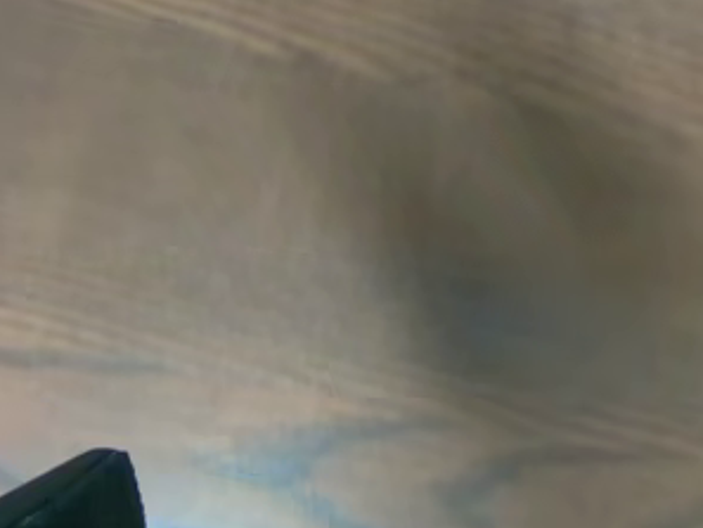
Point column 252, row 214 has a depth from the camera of 41.6 cm.
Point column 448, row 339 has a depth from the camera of 40.0 cm.
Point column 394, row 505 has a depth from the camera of 37.9 cm.
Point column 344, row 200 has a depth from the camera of 42.0 cm.
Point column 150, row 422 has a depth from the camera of 38.8 cm.
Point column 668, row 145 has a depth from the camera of 43.3 cm.
